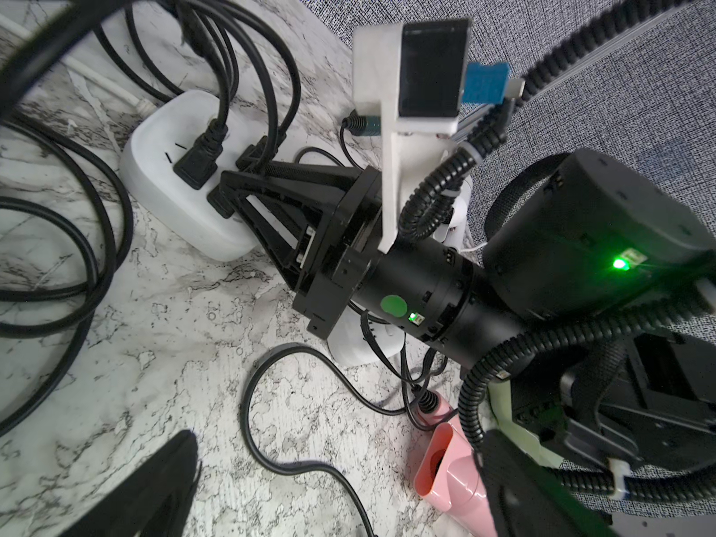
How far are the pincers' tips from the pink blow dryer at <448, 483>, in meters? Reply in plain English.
The Euclidean distance from the gripper fingertips to the pink blow dryer at <448, 483> is 0.261 meters.

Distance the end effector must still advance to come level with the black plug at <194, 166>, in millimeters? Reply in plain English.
Depth-wise, along the approach, the black plug at <194, 166> lies in front of the fingers by 124 millimeters.

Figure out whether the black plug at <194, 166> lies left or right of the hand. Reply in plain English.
To reach the black plug at <194, 166>, the hand has to go left.

